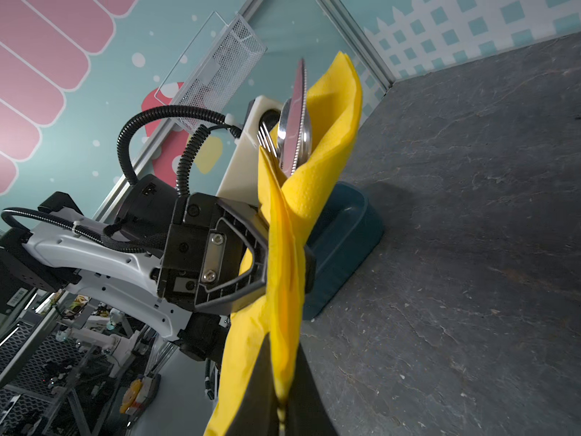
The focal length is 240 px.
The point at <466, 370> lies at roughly 0.24 metres from the camera.
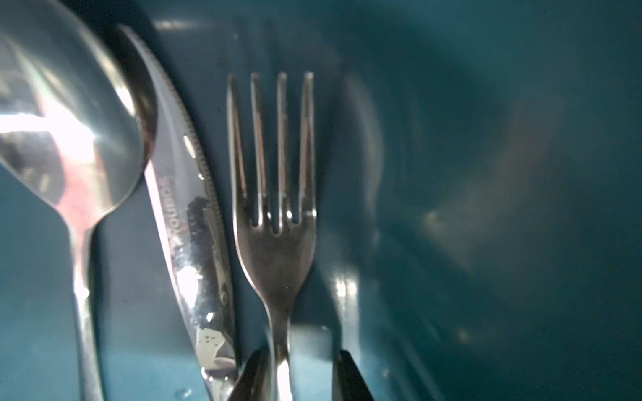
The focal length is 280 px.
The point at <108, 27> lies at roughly 0.06 metres from the camera.
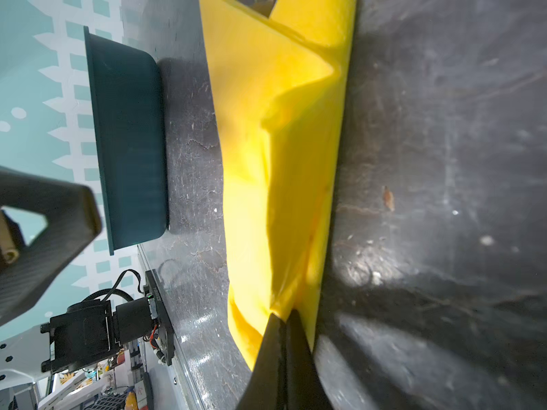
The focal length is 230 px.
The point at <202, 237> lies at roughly 0.21 metres from the camera.
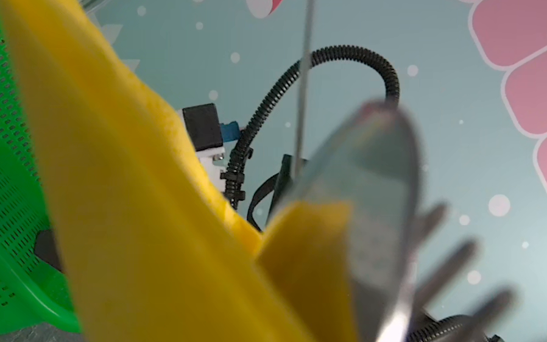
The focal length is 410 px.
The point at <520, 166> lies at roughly 0.62 metres from the camera.
